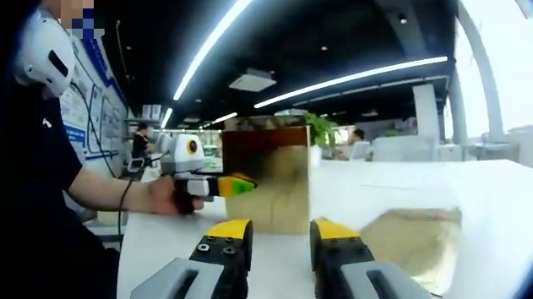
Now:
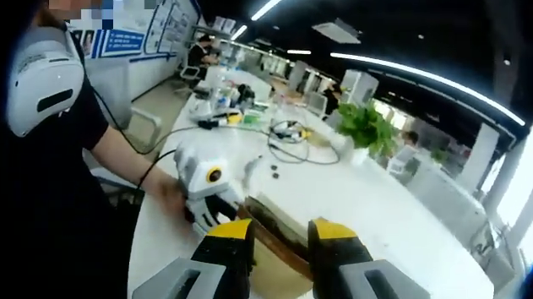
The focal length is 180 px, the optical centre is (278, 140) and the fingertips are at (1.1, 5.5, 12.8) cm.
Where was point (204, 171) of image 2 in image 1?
[184, 141]
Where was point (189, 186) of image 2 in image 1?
[175, 156]
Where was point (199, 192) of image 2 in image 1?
[184, 164]
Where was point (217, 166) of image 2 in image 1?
[193, 139]
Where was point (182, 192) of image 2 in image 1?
[169, 173]
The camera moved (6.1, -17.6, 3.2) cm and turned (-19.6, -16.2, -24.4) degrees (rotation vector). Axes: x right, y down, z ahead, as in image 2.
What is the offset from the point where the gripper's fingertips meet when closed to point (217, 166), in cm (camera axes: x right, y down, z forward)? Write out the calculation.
In image 1: (193, 139)
Lens distortion: small
Without the rotation = (193, 139) rotated by (19.6, 16.2, 24.4) degrees = (264, 53)
Parallax in y = 53 - 166 = -113 px
Pixels from centre = 53 - 140 = -87 px
Depth = (focal length * move down - pixels from centre * move ahead) / parallax = (180 * (-17.6) - (-87) * 3.2) / (-113) = (-3168 - (-278.4)) / (-113) = -2889.6 / (-113) = 25.6 cm
Right of the camera ≈ -9.2 cm
Down from the camera ≈ 4.0 cm
From the fingertips = (right, down, depth) - fingertips = (-9.2, 4.0, 25.6) - (1.1, 5.5, 12.8) = (-10.3, -1.5, 12.8) cm
Between the fingers? no
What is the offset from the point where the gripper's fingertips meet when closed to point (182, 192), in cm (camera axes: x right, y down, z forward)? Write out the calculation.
In image 1: (169, 173)
Lens distortion: noticeable, but triangulation still works here
Without the rotation = (169, 173) rotated by (19.6, 16.2, 24.4) degrees = (236, 78)
Parallax in y = 78 - 192 = -114 px
Pixels from centre = 78 - 140 = -62 px
Depth = (focal length * move down - pixels from centre * move ahead) / parallax = (180 * (-17.6) - (-62) * 3.2) / (-114) = (-3168 - (-198.4)) / (-114) = -2969.6 / (-114) = 26.0 cm
Right of the camera ≈ -16.2 cm
Down from the camera ≈ 8.7 cm
From the fingertips = (right, down, depth) - fingertips = (-16.2, 8.7, 26.0) - (1.1, 5.5, 12.8) = (-17.3, 3.2, 13.2) cm
Between the fingers? no
